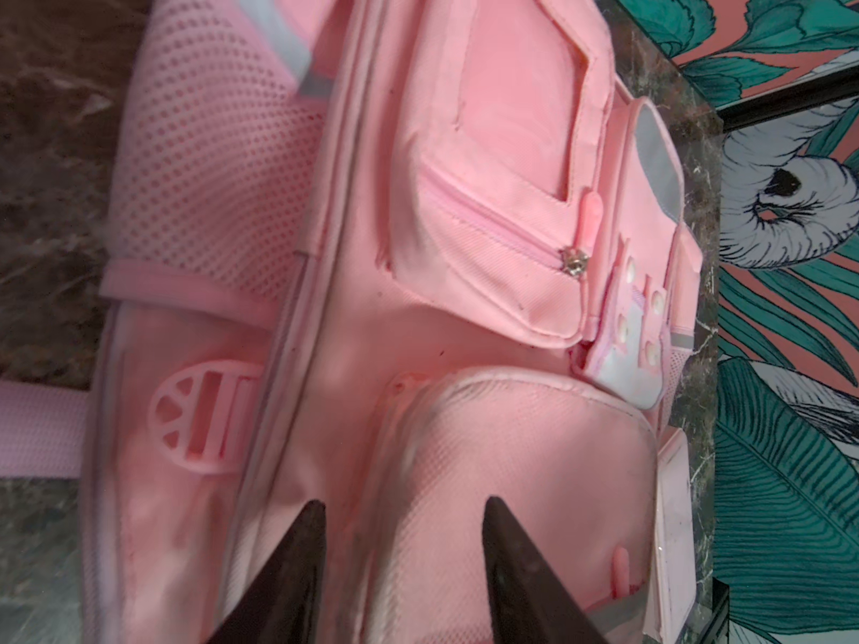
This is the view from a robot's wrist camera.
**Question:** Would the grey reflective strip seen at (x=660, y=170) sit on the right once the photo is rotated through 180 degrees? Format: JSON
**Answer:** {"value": "no"}

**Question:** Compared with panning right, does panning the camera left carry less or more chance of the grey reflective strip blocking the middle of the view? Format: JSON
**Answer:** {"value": "less"}

